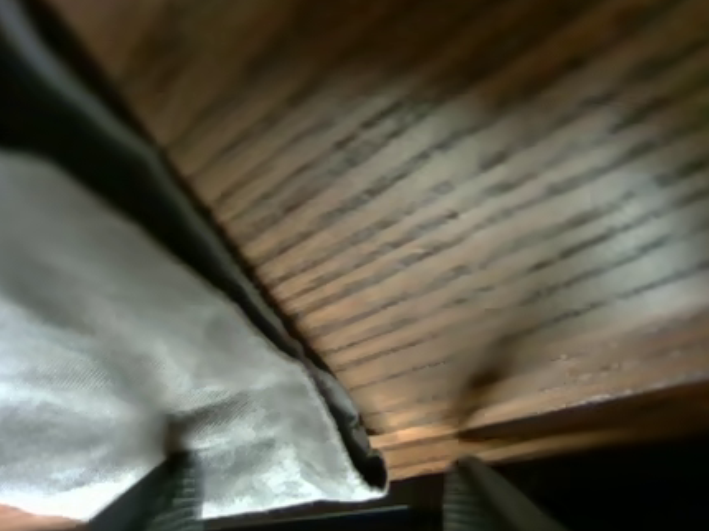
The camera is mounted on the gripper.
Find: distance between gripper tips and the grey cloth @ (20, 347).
5.4cm in a straight line.
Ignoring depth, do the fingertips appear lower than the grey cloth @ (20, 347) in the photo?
Yes.
